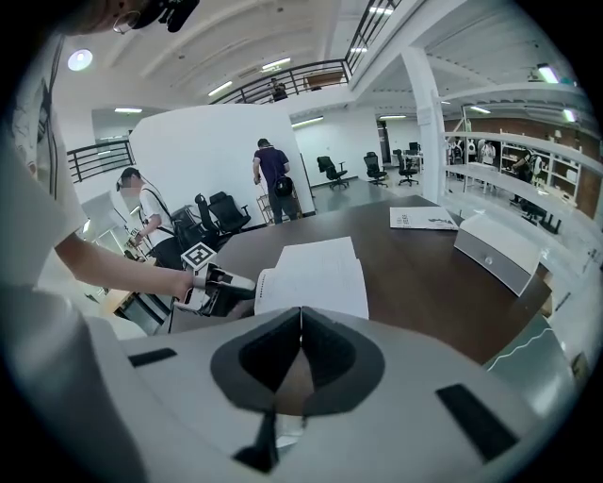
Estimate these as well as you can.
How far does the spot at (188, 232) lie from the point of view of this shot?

~7.6 feet

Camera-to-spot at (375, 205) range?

~2.3 feet

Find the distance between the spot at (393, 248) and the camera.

~1.3 feet

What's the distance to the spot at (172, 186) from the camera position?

~7.9 feet

